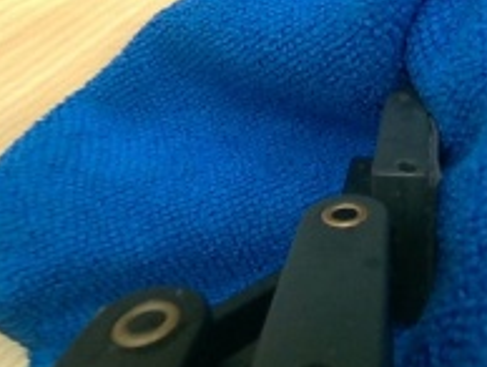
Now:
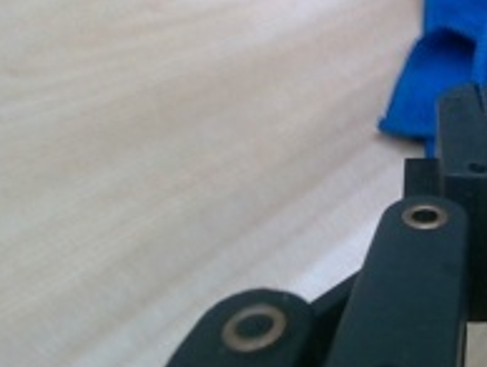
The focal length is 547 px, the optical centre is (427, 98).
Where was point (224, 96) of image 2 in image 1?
out of view
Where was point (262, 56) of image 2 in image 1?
out of view
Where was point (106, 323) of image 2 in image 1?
out of view
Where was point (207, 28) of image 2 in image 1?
out of view
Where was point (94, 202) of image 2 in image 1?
out of view
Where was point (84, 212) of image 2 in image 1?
out of view
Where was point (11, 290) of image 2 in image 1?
out of view
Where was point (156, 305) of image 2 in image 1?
out of view
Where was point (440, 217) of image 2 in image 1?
on the gripper
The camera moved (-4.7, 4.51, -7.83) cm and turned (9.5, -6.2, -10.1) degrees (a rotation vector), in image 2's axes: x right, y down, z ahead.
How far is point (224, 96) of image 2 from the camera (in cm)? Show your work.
In image 1: out of view, so can't triangulate
Estimated depth ≈ 19.5 cm
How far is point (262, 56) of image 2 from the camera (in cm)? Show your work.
In image 1: out of view, so can't triangulate
Estimated depth ≈ 20.9 cm
